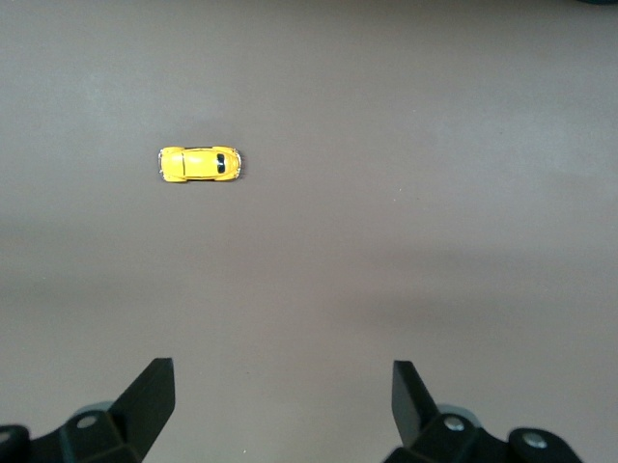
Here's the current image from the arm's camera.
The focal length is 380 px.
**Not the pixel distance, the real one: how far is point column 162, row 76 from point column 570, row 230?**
around 62.4 cm

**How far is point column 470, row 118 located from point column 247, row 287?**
around 40.1 cm

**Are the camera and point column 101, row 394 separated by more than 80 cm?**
no

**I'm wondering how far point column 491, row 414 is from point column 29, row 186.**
around 78.0 cm

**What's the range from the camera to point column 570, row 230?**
around 55.3 cm

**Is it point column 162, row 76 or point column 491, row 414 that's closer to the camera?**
point column 162, row 76

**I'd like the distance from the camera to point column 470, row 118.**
around 52.1 cm

